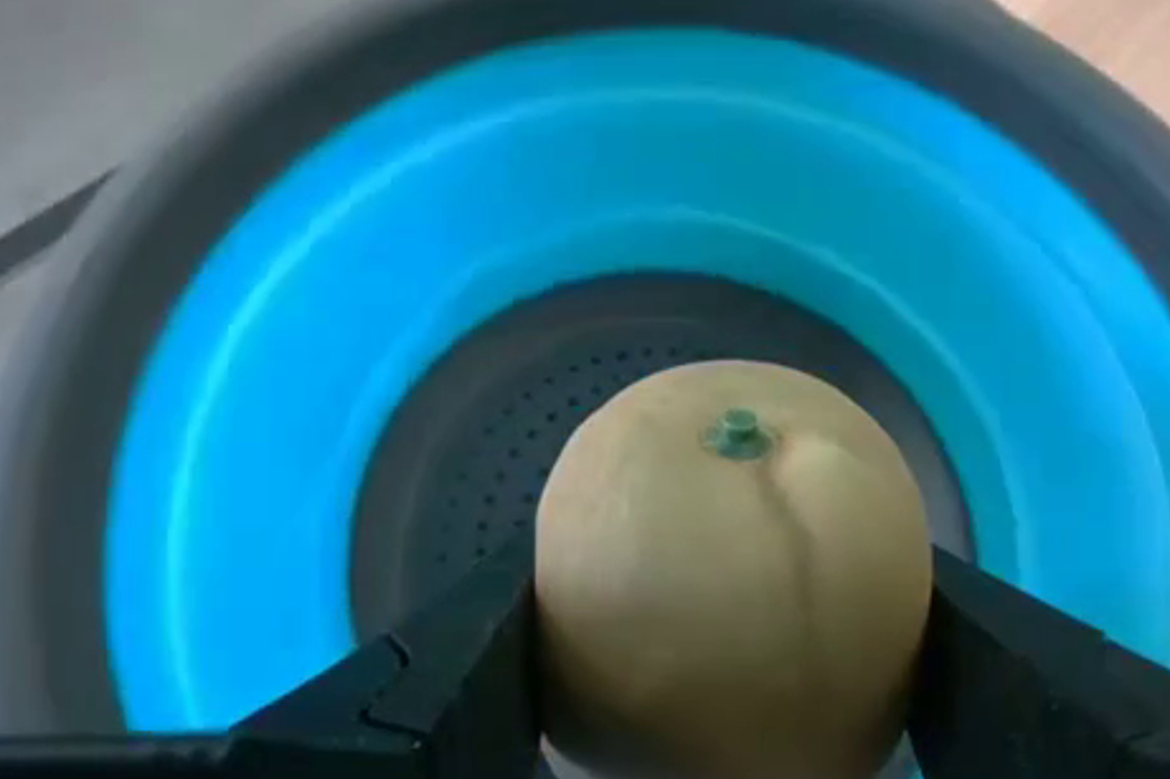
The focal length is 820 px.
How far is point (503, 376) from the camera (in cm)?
19.9
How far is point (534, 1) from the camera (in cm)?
15.7
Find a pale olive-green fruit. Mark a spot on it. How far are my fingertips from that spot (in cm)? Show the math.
Where the fingertips would meet: pixel (718, 568), depth ≈ 11.0 cm
Pale olive-green fruit: pixel (729, 592), depth ≈ 7.8 cm
Ahead = object depth - fingertip depth = 7.8 - 11.0 = -3.2 cm
Right of the fingertips ≈ -0.2 cm
Down from the fingertips ≈ -0.3 cm
Straight-line distance = √(ahead² + right² + down²) = √((-3.2)² + (-0.2)² + (-0.3)²) = 3.2 cm
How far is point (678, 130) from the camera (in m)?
0.18
